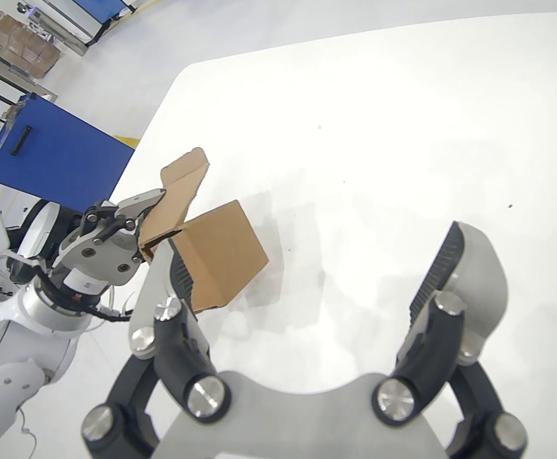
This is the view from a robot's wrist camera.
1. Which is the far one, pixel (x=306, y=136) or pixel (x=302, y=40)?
pixel (x=302, y=40)
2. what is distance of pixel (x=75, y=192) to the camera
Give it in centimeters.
129
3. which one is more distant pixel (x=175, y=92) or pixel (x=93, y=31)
pixel (x=93, y=31)
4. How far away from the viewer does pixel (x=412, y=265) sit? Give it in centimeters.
25
